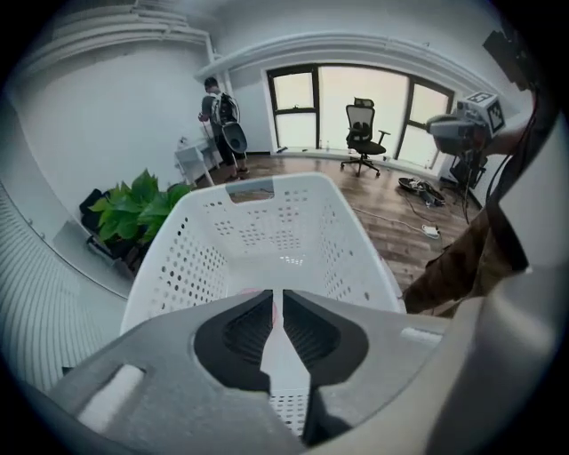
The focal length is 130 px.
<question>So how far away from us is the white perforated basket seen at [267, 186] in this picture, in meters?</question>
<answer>around 0.216 m</answer>
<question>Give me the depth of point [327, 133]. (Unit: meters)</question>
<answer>around 2.418 m</answer>
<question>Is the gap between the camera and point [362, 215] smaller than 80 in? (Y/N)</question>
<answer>Y</answer>
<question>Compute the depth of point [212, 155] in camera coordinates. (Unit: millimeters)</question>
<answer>around 2548 mm</answer>
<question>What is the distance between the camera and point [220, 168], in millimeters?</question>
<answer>around 2715 mm</answer>
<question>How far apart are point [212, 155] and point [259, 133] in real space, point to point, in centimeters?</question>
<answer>around 113.0 cm</answer>
